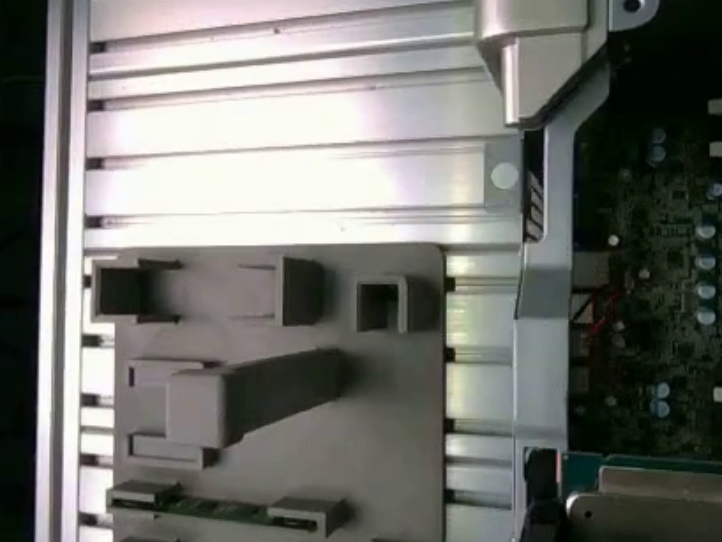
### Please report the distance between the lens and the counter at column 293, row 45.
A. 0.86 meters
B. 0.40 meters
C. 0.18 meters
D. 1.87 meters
B.

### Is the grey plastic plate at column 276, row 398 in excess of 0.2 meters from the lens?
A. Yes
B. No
A.

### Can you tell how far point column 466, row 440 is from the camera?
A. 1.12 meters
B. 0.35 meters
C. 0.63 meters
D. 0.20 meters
B.

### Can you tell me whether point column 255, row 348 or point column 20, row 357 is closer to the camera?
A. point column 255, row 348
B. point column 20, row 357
A.

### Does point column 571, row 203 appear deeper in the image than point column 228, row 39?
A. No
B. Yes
A.

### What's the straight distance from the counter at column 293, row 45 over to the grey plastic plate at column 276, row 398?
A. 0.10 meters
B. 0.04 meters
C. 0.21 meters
C.

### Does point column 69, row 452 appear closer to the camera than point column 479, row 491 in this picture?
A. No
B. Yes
A.

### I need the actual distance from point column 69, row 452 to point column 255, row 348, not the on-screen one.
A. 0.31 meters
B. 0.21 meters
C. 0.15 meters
C.

